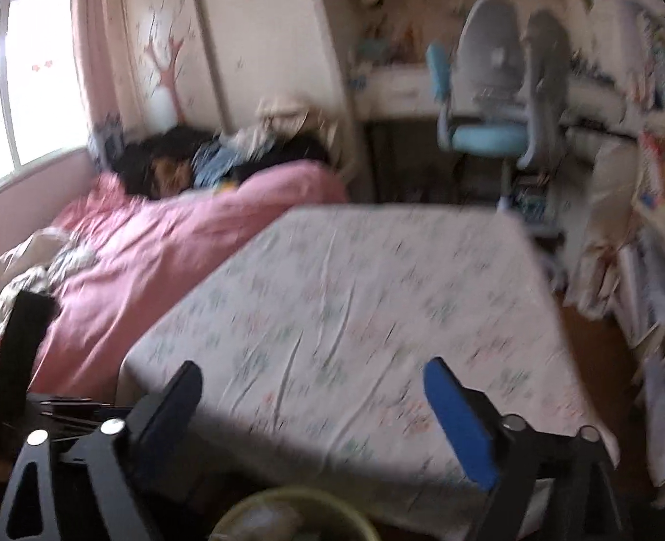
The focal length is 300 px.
From this vantage point, how far off is the point at column 334, row 470?
[1] 9.6 cm [2] 19.0 cm [3] 37.6 cm [4] 74.4 cm
[2] 19.0 cm
distance from camera to the point at column 98, row 302?
[1] 59.9 cm [2] 39.7 cm [3] 90.4 cm [4] 136.4 cm
[2] 39.7 cm
How far is the point at column 103, row 135 from where the picture was taken?
[1] 183.4 cm [2] 39.1 cm [3] 65.4 cm [4] 109.5 cm
[4] 109.5 cm
How long would a straight line from the point at column 242, row 283 to the point at column 334, row 470 be?
[1] 30.8 cm [2] 53.4 cm
[1] 30.8 cm
Tell me the distance from the camera to the point at column 392, row 65.
[1] 215.8 cm [2] 420.6 cm [3] 110.7 cm
[3] 110.7 cm
I need to know: is the point at column 242, row 283 over 20 cm from the camera?
[1] No [2] Yes
[2] Yes
In terms of distance to the camera, which is greater: the point at column 425, row 62 or the point at column 402, row 118?
[1] the point at column 402, row 118 [2] the point at column 425, row 62
[2] the point at column 425, row 62
